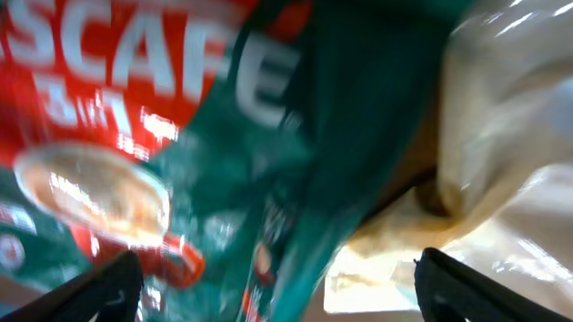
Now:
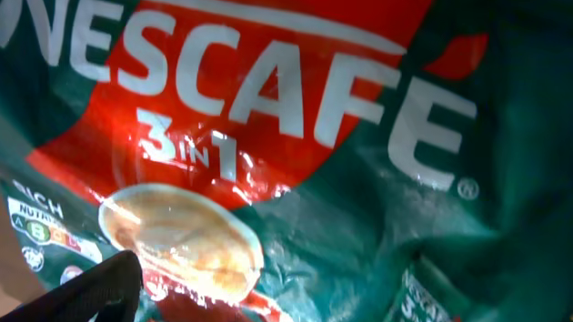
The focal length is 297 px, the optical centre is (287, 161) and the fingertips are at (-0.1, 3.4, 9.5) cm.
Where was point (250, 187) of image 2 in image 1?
[144, 140]
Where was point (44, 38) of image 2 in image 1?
out of view
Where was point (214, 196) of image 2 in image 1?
[115, 151]
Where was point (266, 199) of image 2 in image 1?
[159, 150]
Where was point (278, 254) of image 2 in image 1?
[179, 197]
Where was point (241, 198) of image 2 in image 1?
[138, 151]
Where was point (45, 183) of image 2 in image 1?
out of view
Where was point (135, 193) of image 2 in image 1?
[46, 155]
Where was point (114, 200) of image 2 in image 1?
[28, 164]
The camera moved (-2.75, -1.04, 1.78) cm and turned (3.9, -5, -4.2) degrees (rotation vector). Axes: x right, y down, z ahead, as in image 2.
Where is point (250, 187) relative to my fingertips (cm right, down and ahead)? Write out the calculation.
Match in image 1: (144, 140)
Lens distortion: small
With the camera's turn undone = (144, 140) rotated by (-3.9, 5, 4.2) degrees = (176, 152)
Disparity in x = 176 - 250 = -74 px
Pixels from centre = 176 - 287 = -111 px
Depth = (focal length * move right - pixels from centre * move ahead) / disparity = (297 * (-2.75) - (-111) * 1.78) / (-74) = (-816.75 - (-197.58)) / (-74) = -619.17 / (-74) = 8.4 cm
Right of the camera = (x - centre x) * depth / focal length = (250 - 287) * 8.4 / 297 = -1.0 cm
Down from the camera = (y - centre y) * depth / focal length = (187 - 161) * 8.4 / 297 = 0.7 cm
Offset = (right, down, depth) - fingertips = (-1.0, 0.7, 8.4) - (-0.1, 3.4, 9.5) = (-0.9, -2.7, -1.1) cm
Between the fingers? no
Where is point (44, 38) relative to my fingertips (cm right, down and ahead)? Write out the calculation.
Match in image 1: out of view, so can't triangulate
Estimated depth ~ 8.3 cm
Right of the camera = (x - centre x) * depth / focal length = (44 - 287) * 8.3 / 297 = -6.8 cm
Down from the camera = (y - centre y) * depth / focal length = (38 - 161) * 8.3 / 297 = -3.4 cm
Offset = (right, down, depth) - fingertips = (-6.8, -3.4, 8.3) - (-0.1, 3.4, 9.5) = (-6.7, -6.8, -1.2) cm
Between the fingers? no
